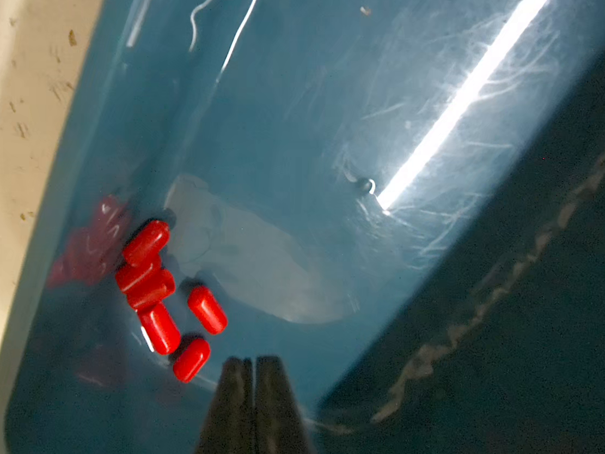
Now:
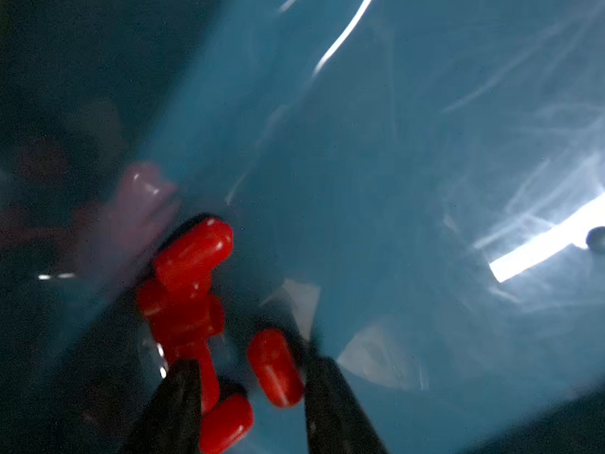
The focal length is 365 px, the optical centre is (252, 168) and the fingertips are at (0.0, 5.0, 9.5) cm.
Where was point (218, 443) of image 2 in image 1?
[188, 370]
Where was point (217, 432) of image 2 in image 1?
[186, 363]
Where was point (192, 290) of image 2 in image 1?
[149, 268]
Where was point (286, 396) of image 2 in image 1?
[217, 324]
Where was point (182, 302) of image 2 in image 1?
[144, 277]
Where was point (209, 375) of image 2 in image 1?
[169, 324]
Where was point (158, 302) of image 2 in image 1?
[129, 280]
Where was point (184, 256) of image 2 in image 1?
[140, 247]
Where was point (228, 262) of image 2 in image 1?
[169, 244]
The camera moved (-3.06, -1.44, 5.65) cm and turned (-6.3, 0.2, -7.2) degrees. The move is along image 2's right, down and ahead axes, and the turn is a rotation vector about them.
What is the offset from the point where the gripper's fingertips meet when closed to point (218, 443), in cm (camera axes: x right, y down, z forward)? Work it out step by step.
Same point in image 1: (188, 370)
Lens distortion: small
Corrected for the turn = (188, 370) rotated by (6.3, -0.2, 7.2) degrees = (169, 312)
Shift in y = 312 - 443 = -131 px
Pixels from centre = 312 - 168 = 144 px
Depth = (focal length * move down - pixels from centre * move ahead) / shift = (365 * (-1.44) - 144 * 5.65) / (-131) = (-525.6 - 813.6) / (-131) = -1339.2 / (-131) = 10.2 cm
Right of the camera ≈ -1.0 cm
Down from the camera ≈ 7.2 cm
From the fingertips = (right, down, depth) - fingertips = (-1.0, 7.2, 10.2) - (0.0, 5.0, 9.5) = (-1.0, 2.2, 0.7) cm
Between the fingers? no
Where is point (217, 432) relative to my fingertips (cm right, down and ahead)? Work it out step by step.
Same point in image 1: (186, 363)
Lens distortion: small
Corrected for the turn = (186, 363) rotated by (6.3, -0.2, 7.2) degrees = (168, 305)
Shift in y = 305 - 432 = -127 px
Pixels from centre = 305 - 168 = 137 px
Depth = (focal length * move down - pixels from centre * move ahead) / shift = (365 * (-1.44) - 137 * 5.65) / (-127) = (-525.6 - 774.05) / (-127) = -1299.65 / (-127) = 10.2 cm
Right of the camera ≈ -1.0 cm
Down from the camera ≈ 6.9 cm
From the fingertips = (right, down, depth) - fingertips = (-1.0, 6.9, 10.2) - (0.0, 5.0, 9.5) = (-1.0, 1.9, 0.7) cm
Between the fingers? no
